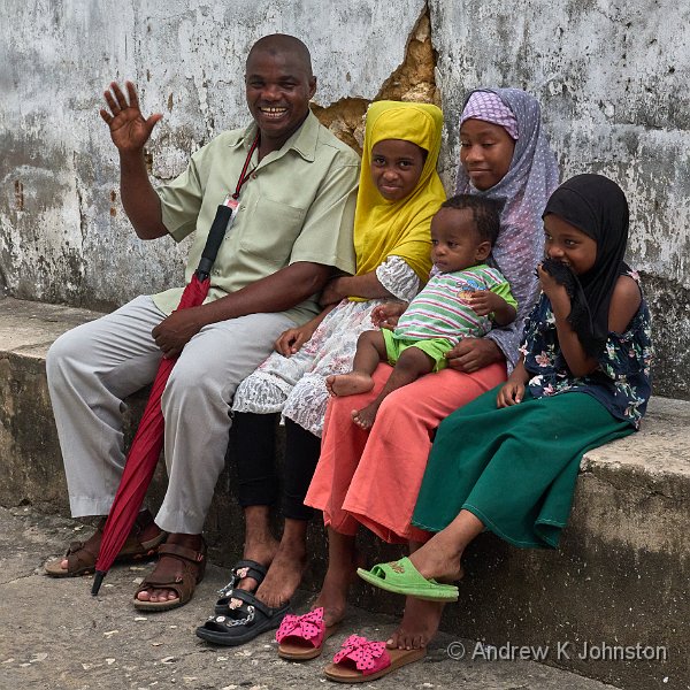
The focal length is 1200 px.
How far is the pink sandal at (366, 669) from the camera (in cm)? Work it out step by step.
Edge pixels: (324, 673), (424, 647)
Actual span ≈ 27.8 cm
Apparent span = √((424 - 324)² + (673 - 647)²) = 103 px
Distance from the camera = focal length · actual span / apparent span = 1200 · 27.8 / 103 = 323.9 cm
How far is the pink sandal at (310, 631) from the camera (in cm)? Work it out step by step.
Edge pixels: (276, 631), (335, 631)
Actual span ≈ 16.7 cm
Apparent span = 335 - 276 = 59 px
Distance from the camera = focal length · actual span / apparent span = 1200 · 16.7 / 59 = 339.7 cm
